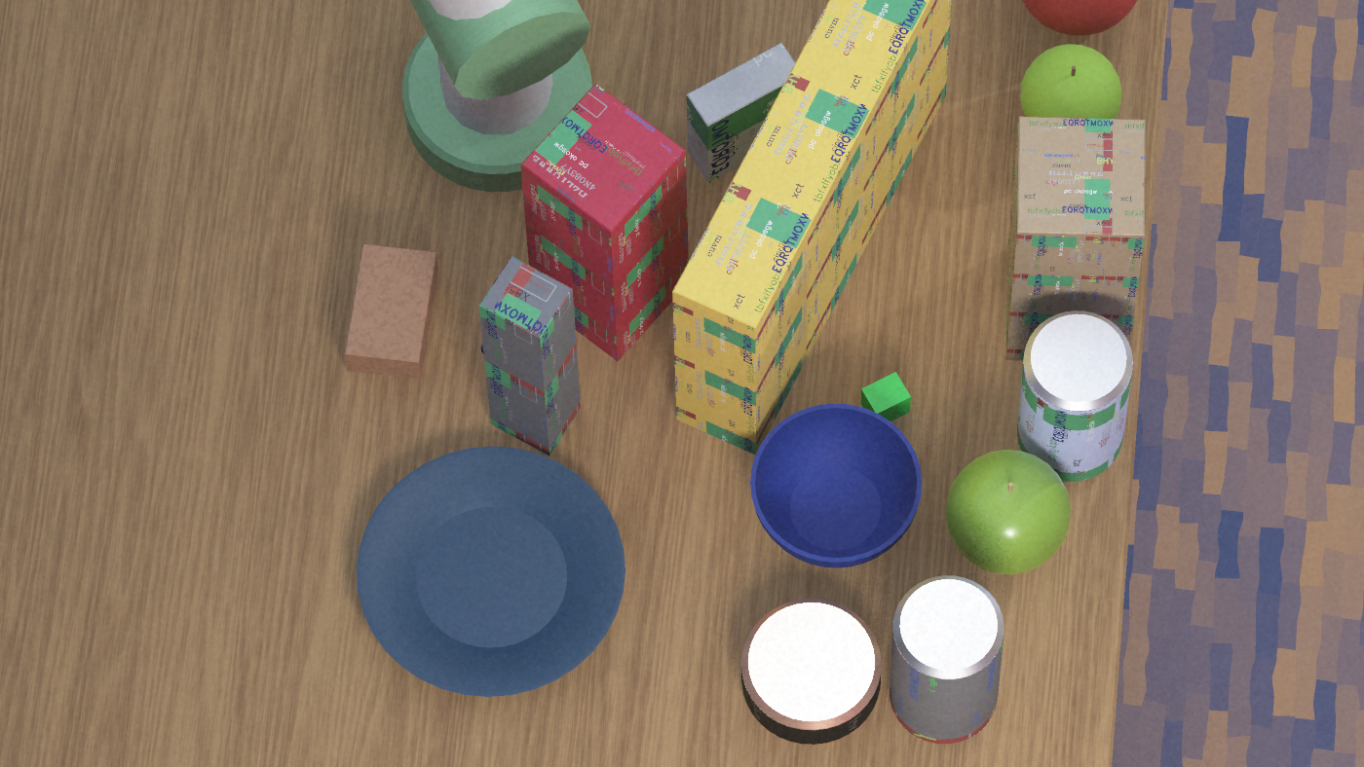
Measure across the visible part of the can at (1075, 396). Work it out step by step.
Actual size ≈ 6.5 cm
Edge pixels: (1021, 389), (1128, 403)
Size in the image = √((1128 - 1021)² + (403 - 389)²) = 108 px
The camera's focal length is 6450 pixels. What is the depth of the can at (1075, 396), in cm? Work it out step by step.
Depth = focal length · actual size / size in the image = 6450 · 6.5 / 108 = 388.2 cm
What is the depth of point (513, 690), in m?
3.930
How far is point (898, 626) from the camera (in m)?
3.830
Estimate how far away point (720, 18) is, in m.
4.123
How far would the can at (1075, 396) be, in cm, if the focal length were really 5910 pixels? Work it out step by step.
Depth = focal length · actual size / size in the image = 5910 · 6.5 / 108 = 355.7 cm
